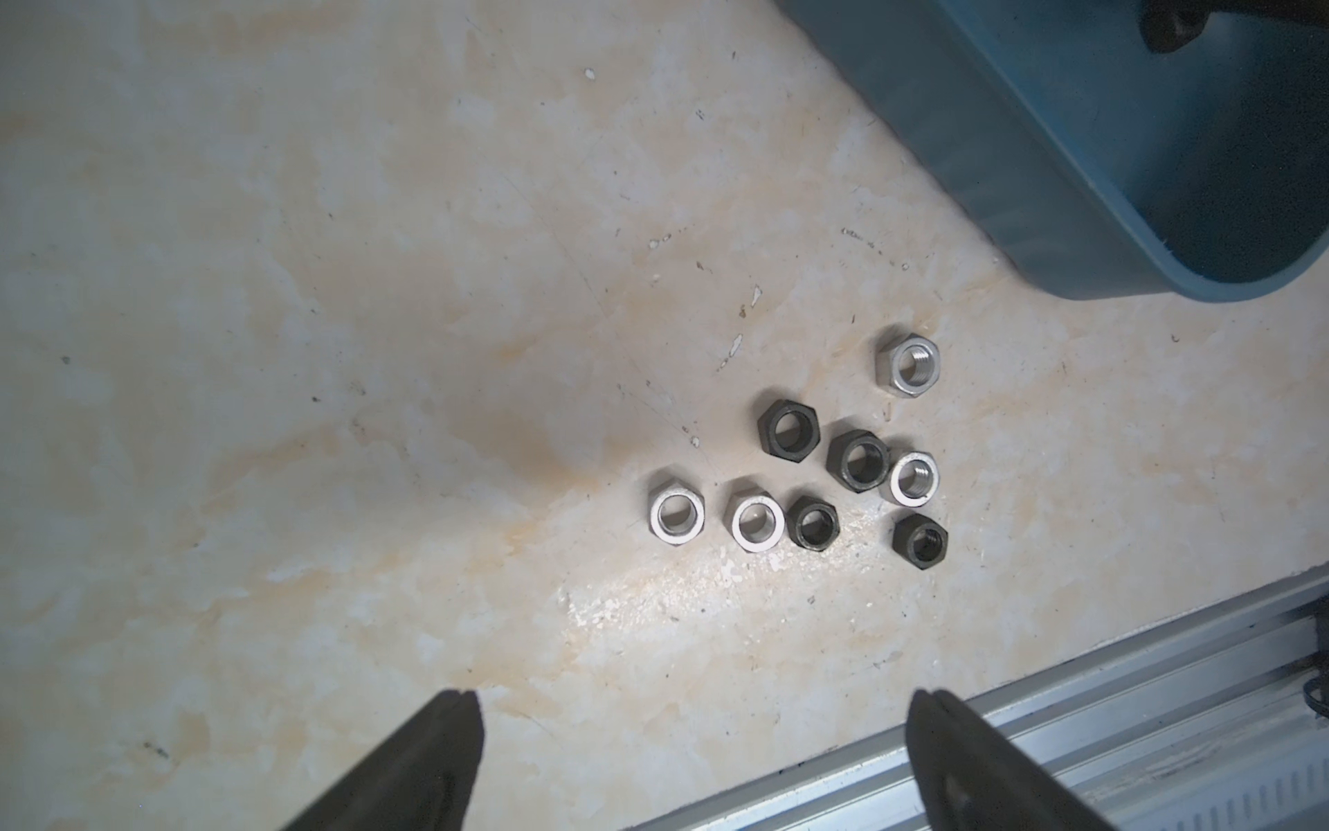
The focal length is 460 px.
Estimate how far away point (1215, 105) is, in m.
0.211
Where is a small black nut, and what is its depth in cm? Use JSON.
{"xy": [810, 521], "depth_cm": 21.3}
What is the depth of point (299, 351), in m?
0.179
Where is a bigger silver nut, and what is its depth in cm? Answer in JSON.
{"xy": [911, 359], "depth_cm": 21.1}
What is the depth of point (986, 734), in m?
0.078
